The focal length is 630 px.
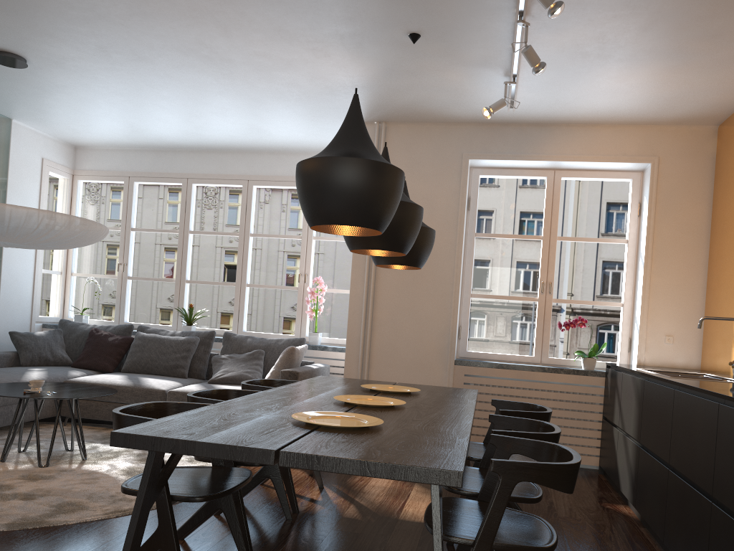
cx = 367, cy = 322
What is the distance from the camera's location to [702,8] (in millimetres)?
3235

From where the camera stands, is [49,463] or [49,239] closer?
[49,463]

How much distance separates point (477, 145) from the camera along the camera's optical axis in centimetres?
529

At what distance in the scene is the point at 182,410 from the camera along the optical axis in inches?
108

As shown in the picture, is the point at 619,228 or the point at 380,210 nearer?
the point at 380,210

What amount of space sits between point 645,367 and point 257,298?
2354 inches

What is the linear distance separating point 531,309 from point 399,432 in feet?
176

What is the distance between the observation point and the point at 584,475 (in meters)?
4.96

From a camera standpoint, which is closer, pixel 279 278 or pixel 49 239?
pixel 49 239

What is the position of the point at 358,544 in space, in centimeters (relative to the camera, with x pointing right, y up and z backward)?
(-4, -107, -305)

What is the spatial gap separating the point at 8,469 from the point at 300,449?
2.87 meters

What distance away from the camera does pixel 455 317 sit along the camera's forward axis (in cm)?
530

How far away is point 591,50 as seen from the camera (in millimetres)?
3791

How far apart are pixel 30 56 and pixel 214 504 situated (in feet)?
12.0

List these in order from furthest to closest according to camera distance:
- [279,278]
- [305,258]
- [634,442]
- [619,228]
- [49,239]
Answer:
[279,278]
[619,228]
[305,258]
[49,239]
[634,442]

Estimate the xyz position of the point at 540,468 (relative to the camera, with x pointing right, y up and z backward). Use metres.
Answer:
(0.55, -0.46, -2.00)

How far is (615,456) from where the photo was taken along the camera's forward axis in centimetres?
447

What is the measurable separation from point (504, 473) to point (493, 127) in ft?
12.9

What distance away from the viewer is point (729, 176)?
462cm

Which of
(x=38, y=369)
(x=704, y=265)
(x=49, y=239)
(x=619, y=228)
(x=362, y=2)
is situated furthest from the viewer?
(x=619, y=228)

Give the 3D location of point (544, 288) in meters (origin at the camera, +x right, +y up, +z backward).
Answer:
(1.51, 0.30, -5.40)

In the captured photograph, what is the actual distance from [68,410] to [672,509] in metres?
4.59

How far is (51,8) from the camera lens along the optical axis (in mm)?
3746
